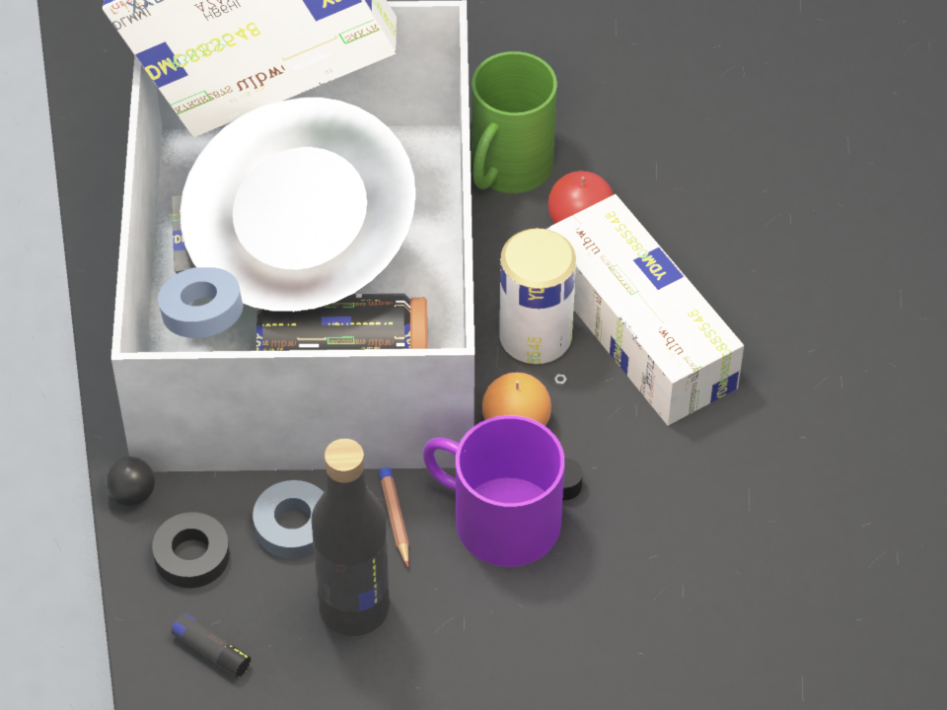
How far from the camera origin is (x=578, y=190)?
95.46 inches

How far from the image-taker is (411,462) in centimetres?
230.6

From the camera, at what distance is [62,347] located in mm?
3264

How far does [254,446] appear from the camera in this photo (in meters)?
2.28

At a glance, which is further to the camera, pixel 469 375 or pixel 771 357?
pixel 771 357

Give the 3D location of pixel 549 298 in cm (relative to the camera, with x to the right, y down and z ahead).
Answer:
(6.7, -5.0, 229.6)

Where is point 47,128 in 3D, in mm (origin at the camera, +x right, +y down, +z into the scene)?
(-562, -299, 3472)

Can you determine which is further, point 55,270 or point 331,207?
point 55,270

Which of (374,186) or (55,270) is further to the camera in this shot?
(55,270)

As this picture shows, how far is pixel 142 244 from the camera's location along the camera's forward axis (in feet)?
7.73

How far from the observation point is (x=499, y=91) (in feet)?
8.16

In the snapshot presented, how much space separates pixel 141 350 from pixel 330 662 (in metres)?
0.34

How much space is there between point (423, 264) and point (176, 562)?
0.39 metres

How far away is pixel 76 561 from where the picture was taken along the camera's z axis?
3.08m

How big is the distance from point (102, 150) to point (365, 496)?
60.3cm

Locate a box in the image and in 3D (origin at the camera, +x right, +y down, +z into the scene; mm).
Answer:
[649, 313], at (156, -37, 2329)

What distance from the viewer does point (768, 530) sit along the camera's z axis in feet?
7.47

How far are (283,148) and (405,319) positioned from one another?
196mm

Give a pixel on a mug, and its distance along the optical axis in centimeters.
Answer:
(513, 122), 241.3 centimeters
